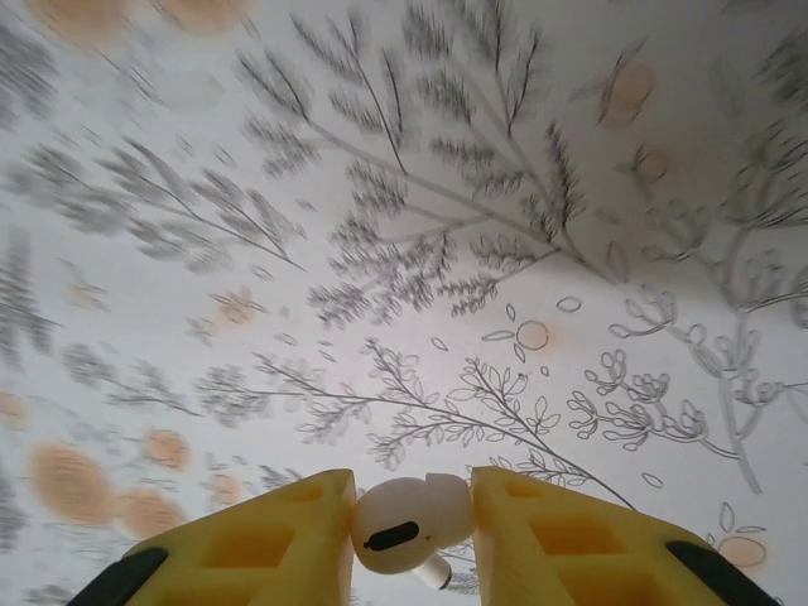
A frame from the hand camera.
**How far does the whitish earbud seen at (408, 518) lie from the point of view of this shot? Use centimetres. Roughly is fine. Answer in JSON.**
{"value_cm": 8}

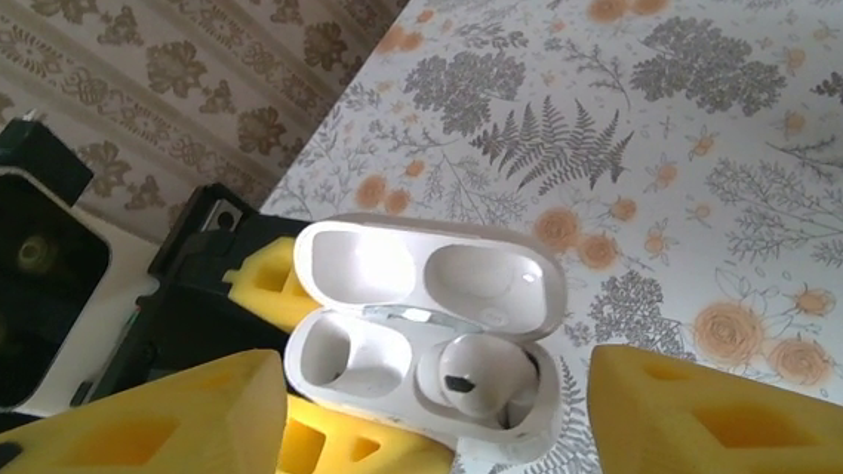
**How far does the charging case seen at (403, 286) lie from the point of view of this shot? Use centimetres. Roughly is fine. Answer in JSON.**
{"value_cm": 12}

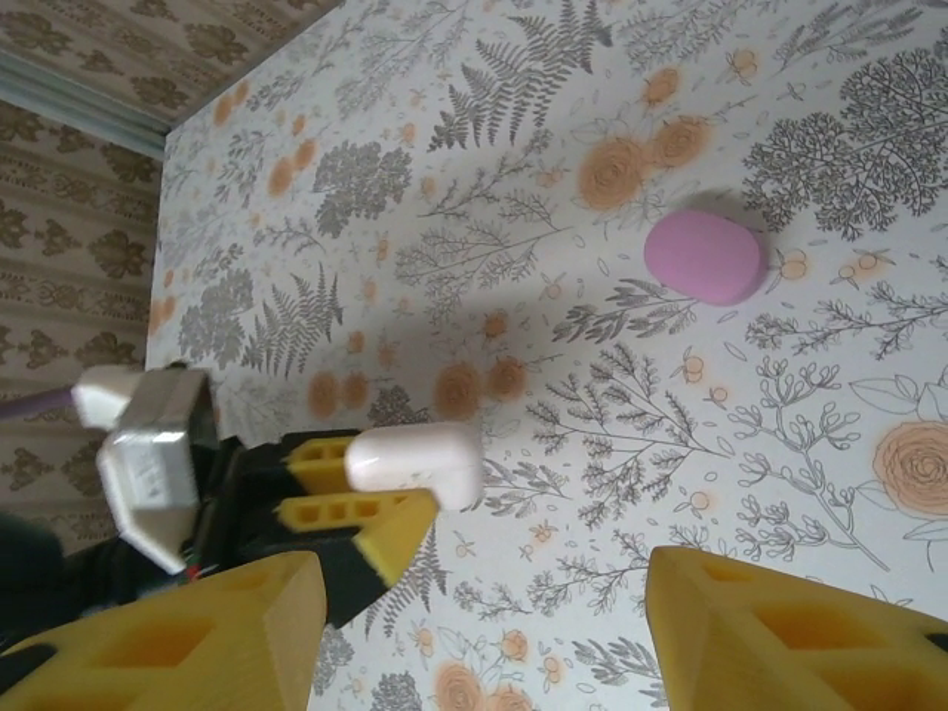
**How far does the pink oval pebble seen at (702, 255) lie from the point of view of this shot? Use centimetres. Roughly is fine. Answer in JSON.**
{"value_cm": 28}

